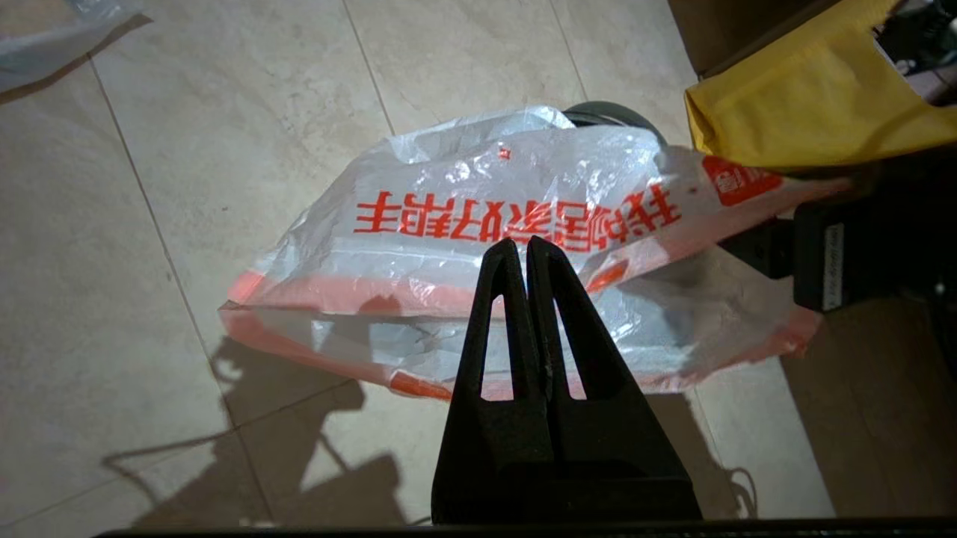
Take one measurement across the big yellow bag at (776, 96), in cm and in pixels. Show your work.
Physical span ≈ 26.2 cm
Endpoints: (688, 114), (896, 72)
Span in the image = √((896 - 688)² + (114 - 72)²) = 212 px
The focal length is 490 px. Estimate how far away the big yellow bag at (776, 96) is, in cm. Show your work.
Distance = focal length × physical span / span in the image = 490 × 26.2 / 212 = 60.6 cm
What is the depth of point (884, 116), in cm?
54.8
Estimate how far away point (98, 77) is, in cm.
56.9
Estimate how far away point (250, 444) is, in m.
0.58
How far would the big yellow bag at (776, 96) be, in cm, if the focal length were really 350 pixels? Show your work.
Distance = focal length × physical span / span in the image = 350 × 26.2 / 212 = 43.3 cm
